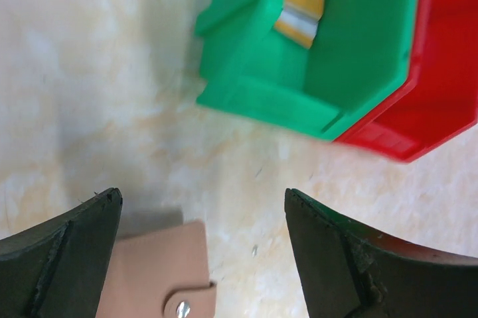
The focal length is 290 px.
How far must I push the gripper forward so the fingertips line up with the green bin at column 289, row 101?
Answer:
About 6.6cm along the axis.
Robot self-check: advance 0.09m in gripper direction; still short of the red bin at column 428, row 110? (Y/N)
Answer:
Y
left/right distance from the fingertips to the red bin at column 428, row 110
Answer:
Roughly 21.3cm right for the red bin at column 428, row 110.
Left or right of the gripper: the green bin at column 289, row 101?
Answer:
Should be right.
